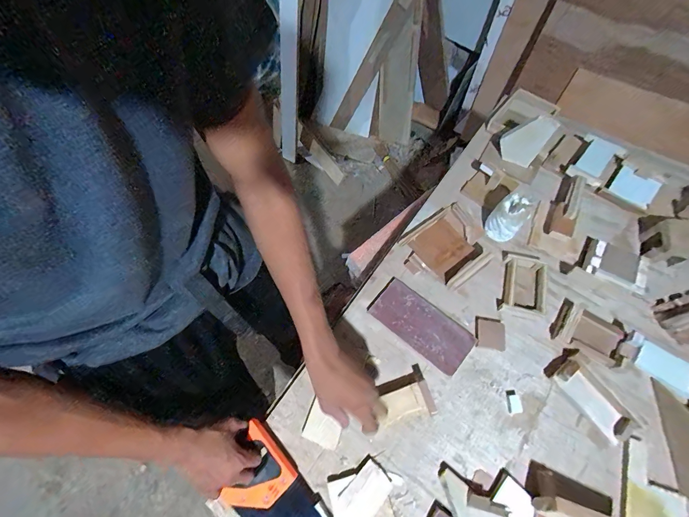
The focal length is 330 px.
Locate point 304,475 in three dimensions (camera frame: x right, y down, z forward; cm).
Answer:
(-6.8, 36.8, 55.3)

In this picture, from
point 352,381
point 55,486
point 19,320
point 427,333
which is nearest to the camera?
point 19,320

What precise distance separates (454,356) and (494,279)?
0.19 meters

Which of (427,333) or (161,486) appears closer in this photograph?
(427,333)

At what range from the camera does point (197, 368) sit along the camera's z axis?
0.68 meters

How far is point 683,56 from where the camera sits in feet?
3.12

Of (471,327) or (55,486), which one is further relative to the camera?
(55,486)

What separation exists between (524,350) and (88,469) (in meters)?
1.53

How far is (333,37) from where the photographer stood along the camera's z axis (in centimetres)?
170.2

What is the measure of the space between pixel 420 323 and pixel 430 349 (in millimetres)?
50

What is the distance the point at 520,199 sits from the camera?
2.071 ft

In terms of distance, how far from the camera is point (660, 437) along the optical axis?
1.730 feet

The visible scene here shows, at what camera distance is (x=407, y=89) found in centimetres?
172.7

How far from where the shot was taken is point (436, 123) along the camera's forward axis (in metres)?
1.86

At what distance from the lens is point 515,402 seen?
1.890 feet

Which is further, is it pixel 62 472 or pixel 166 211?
pixel 62 472

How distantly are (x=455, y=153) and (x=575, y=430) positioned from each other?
4.743 feet

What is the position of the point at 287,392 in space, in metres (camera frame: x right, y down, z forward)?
(-0.107, 0.254, 0.616)

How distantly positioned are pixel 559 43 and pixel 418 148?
2.322 feet

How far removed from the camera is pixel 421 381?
565 mm

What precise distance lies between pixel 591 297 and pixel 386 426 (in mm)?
462

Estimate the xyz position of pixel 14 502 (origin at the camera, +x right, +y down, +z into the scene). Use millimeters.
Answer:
(-1164, 859, 1146)

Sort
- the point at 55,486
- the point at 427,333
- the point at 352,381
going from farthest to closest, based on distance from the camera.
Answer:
1. the point at 55,486
2. the point at 427,333
3. the point at 352,381
